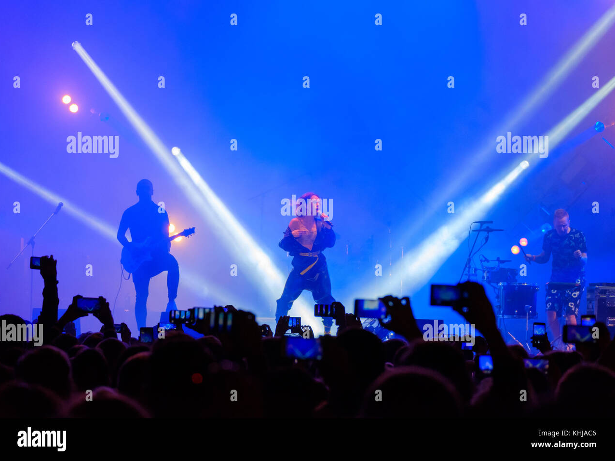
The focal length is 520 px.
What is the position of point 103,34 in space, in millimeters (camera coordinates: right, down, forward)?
(-4326, -4158, 11017)

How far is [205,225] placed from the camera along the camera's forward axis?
1162cm

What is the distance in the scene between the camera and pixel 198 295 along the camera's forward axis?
11.5 m

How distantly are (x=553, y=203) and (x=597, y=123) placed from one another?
1.93 m

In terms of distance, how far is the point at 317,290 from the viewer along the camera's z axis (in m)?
9.39

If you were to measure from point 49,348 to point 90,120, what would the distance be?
33.4ft

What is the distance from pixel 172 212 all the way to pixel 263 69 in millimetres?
3754

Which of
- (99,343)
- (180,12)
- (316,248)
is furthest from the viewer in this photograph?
(180,12)

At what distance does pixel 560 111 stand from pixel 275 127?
6.29 m

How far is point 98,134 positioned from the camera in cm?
1118

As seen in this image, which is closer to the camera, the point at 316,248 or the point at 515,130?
the point at 316,248

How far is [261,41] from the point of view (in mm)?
11413

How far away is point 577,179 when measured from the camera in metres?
11.7

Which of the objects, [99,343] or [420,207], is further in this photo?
[420,207]

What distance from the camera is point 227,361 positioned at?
1.96 meters

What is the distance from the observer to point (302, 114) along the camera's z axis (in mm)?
11726

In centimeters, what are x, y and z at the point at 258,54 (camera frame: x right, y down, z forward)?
(-108, -387, 1144)

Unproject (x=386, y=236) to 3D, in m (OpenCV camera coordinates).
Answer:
(1.77, 0.12, 11.72)

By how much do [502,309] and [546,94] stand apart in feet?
17.2

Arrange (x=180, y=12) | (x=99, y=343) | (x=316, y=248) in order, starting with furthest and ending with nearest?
(x=180, y=12) → (x=316, y=248) → (x=99, y=343)

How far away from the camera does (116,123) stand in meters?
11.3

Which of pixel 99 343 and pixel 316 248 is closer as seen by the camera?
pixel 99 343

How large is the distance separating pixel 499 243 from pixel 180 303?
7211 mm
